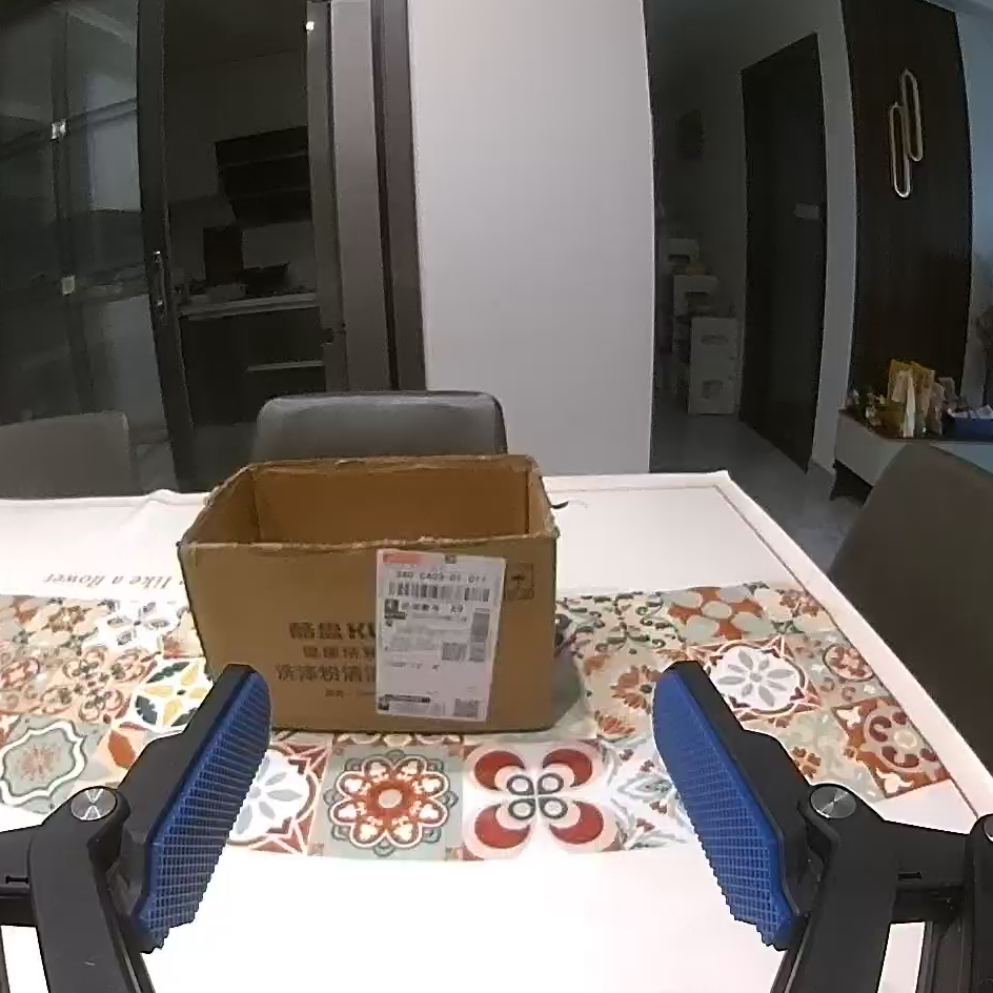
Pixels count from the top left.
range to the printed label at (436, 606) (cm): 37.9
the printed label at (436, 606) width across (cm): 7.2
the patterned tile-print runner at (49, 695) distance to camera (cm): 45.2
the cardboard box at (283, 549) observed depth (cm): 36.7
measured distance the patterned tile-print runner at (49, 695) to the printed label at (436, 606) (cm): 35.6
